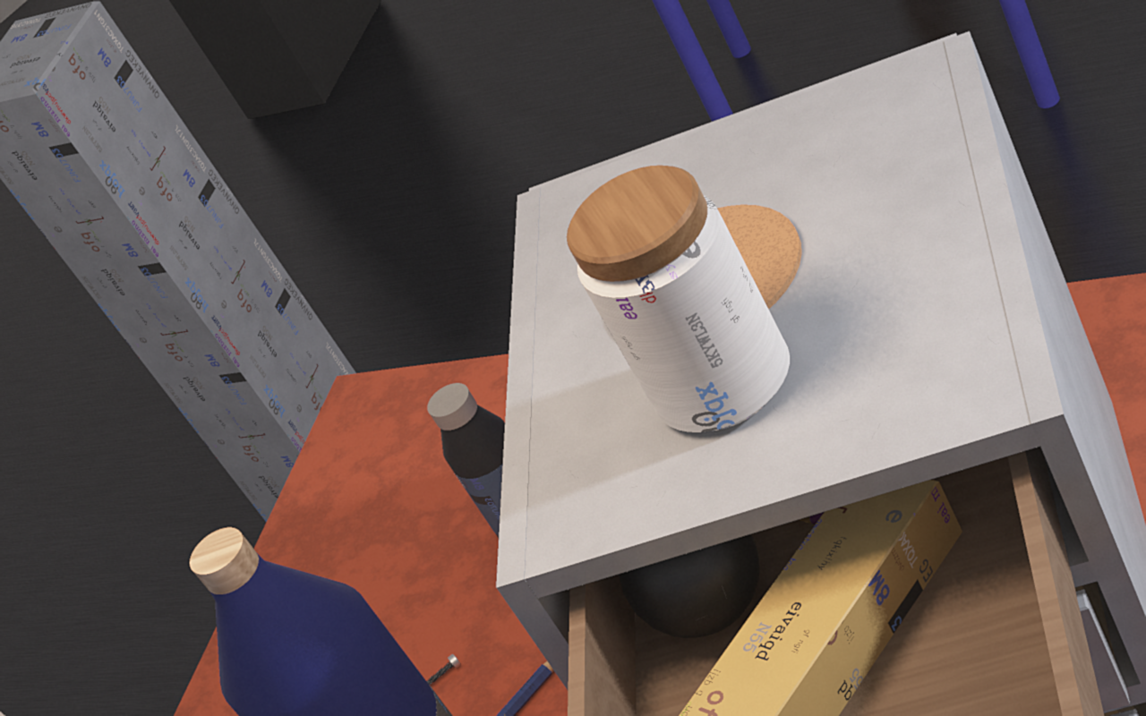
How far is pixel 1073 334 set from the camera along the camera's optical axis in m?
1.141

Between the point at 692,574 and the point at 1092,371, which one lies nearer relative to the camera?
the point at 692,574

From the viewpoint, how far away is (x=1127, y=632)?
97.7 cm

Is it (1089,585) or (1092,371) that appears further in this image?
(1092,371)

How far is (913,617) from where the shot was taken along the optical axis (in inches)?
37.93

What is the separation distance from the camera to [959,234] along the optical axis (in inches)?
39.48

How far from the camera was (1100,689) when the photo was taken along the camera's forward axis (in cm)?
98.7

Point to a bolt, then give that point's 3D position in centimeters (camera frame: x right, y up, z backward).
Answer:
(442, 670), at (-8.5, -20.4, -136.6)

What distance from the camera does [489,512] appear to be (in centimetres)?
140.3

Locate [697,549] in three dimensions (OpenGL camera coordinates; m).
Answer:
(0.058, -0.089, -0.969)

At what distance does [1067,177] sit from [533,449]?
161.7 centimetres

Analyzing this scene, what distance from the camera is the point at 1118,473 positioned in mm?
1124

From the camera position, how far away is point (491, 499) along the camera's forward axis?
1.391m

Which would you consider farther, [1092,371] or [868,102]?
[1092,371]

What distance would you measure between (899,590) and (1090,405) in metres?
0.184

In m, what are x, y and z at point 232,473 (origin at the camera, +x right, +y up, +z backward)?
(-0.413, -0.140, -2.537)

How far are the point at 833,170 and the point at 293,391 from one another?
147.0cm

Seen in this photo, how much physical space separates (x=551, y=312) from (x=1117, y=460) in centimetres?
32.6
